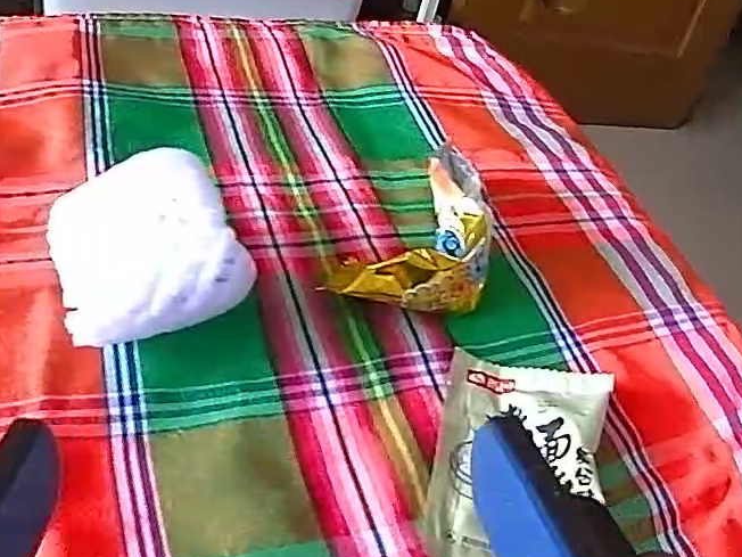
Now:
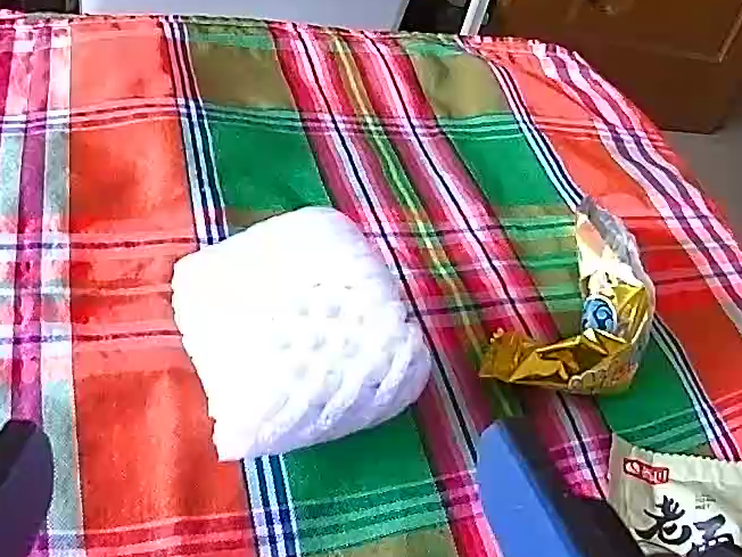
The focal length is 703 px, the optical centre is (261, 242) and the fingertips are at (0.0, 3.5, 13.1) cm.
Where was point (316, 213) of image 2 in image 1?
[168, 151]
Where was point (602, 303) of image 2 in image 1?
[451, 234]
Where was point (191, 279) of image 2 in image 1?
[62, 210]
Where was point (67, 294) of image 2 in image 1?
out of view
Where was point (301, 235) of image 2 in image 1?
[150, 169]
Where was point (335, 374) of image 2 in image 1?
[163, 273]
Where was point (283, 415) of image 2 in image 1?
[123, 308]
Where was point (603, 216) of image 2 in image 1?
[458, 160]
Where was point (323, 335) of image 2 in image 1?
[157, 244]
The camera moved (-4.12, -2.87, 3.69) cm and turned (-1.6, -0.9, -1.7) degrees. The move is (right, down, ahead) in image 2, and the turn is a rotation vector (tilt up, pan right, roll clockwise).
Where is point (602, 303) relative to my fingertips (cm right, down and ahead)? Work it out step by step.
In image 1: (451, 234)
Lens distortion: too large to triangulate
Estimated depth ≈ 21.4 cm
Right of the camera ≈ 11.4 cm
Down from the camera ≈ 2.0 cm
Offset = (right, down, depth) - fingertips = (11.4, 2.0, 21.4) - (0.0, 3.5, 13.1) = (11.4, -1.5, 8.3) cm
If I closed now, would that point be between the fingertips? no
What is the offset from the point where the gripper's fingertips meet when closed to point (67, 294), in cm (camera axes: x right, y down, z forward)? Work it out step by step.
In image 1: out of view, so can't triangulate
Estimated depth ≈ 20.1 cm
Right of the camera ≈ -5.7 cm
Down from the camera ≈ 1.5 cm
Offset = (right, down, depth) - fingertips = (-5.7, 1.5, 20.1) - (0.0, 3.5, 13.1) = (-5.7, -2.0, 7.0) cm
If I closed now, would that point be between the fingertips? no
